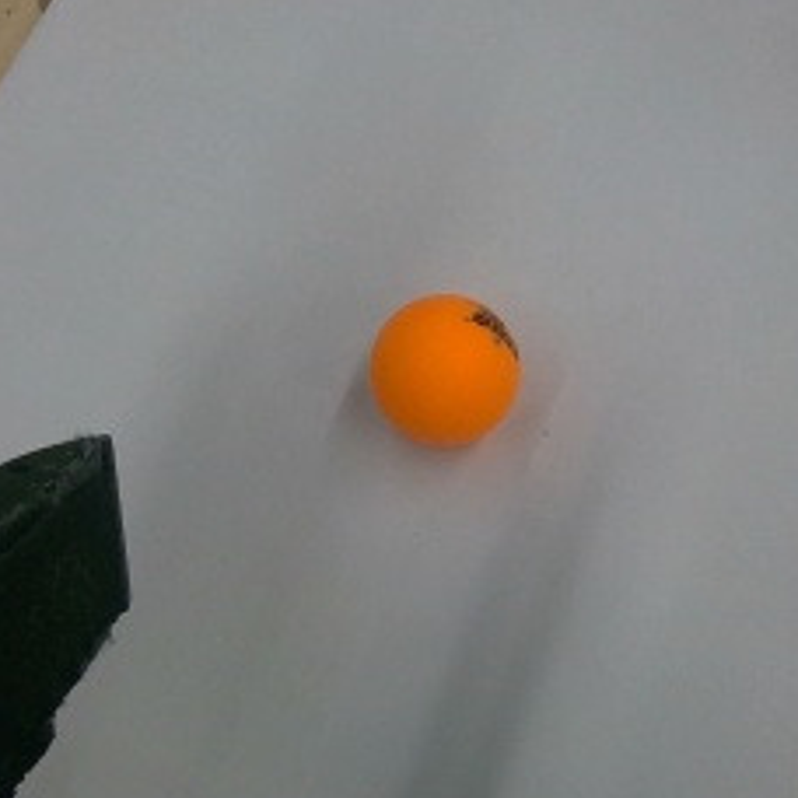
How wide does the hand have to open to take the ball seen at (442, 369)? -> 3.9 centimeters.
